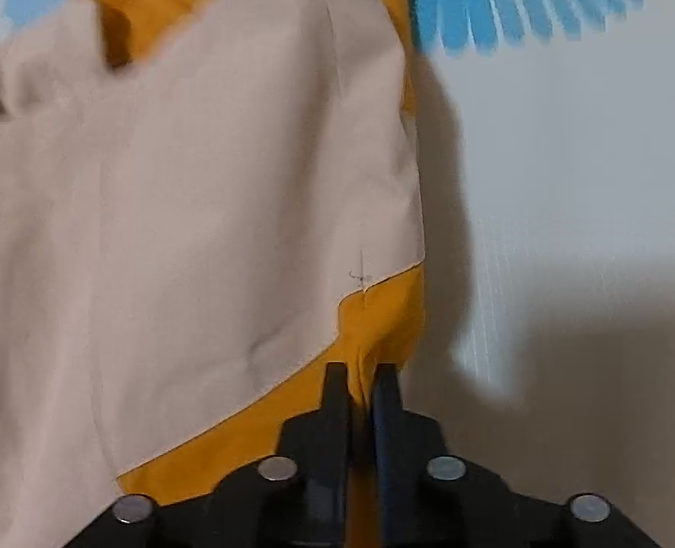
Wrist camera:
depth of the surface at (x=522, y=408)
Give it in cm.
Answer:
I'd estimate 15 cm.
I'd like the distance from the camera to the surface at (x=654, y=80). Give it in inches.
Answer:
6 in, roughly.
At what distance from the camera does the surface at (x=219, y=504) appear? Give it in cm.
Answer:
Estimated at 7 cm.
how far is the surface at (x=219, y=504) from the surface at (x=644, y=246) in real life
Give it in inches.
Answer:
Close to 6 in.
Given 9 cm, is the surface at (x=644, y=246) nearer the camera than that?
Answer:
No
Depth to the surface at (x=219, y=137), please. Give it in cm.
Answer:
Estimated at 14 cm.
